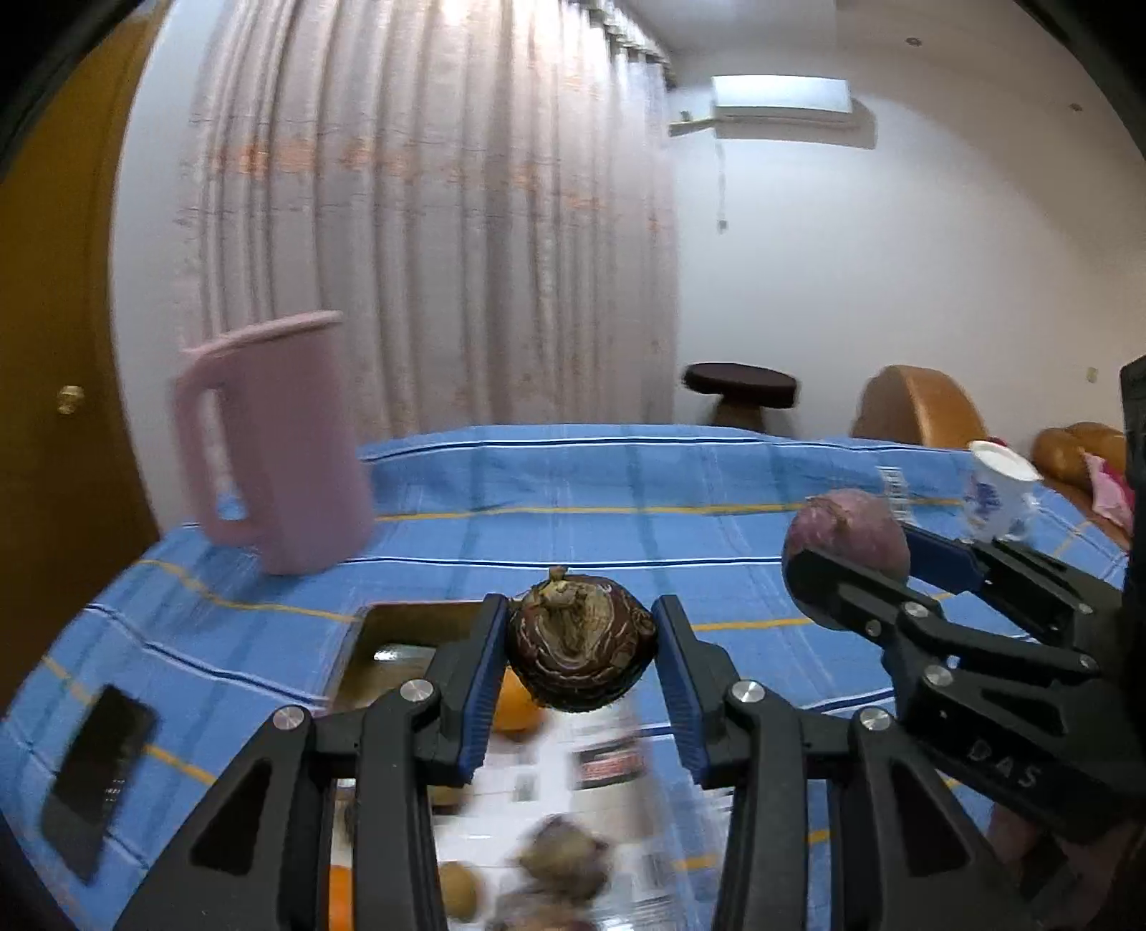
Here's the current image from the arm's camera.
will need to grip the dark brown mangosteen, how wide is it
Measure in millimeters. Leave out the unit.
38
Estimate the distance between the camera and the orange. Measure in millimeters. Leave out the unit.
200
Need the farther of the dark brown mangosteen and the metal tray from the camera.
metal tray
